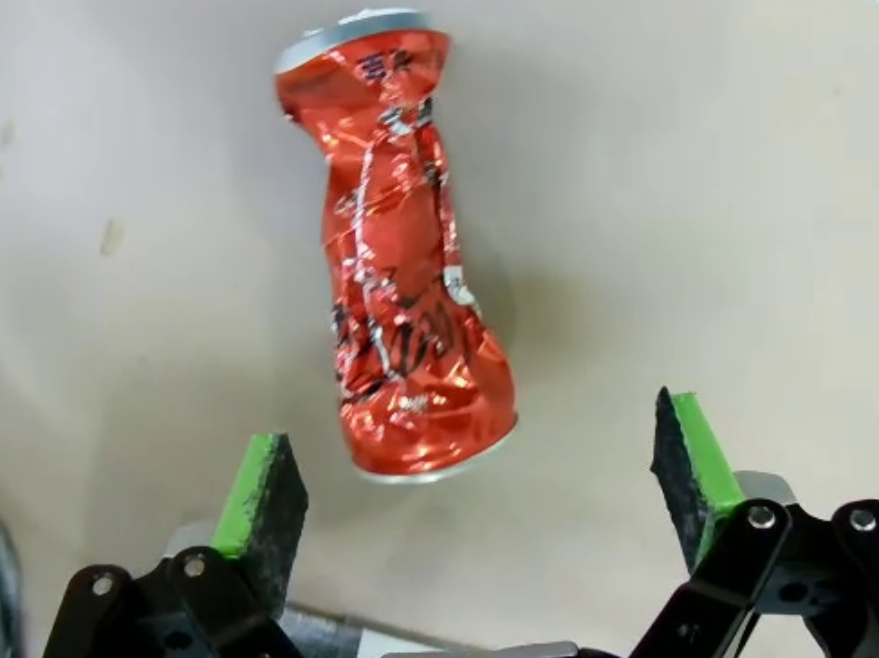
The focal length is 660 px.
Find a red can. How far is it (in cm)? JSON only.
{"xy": [394, 247], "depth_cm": 16.9}
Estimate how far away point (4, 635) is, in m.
0.208
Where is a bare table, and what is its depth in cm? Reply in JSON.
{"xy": [76, 29], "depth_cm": 19.8}
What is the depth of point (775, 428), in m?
0.222
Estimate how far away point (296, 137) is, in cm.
20.5
